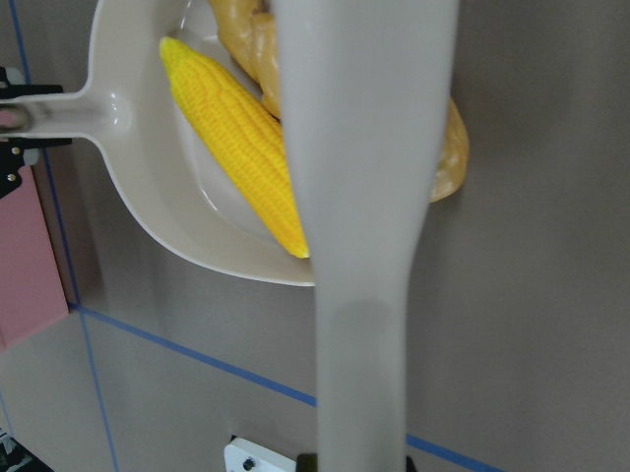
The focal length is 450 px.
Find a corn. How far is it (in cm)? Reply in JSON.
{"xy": [237, 130], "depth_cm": 29.0}
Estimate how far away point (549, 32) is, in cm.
22.6
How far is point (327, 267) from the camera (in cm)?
11.5
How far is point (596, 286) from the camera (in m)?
0.249
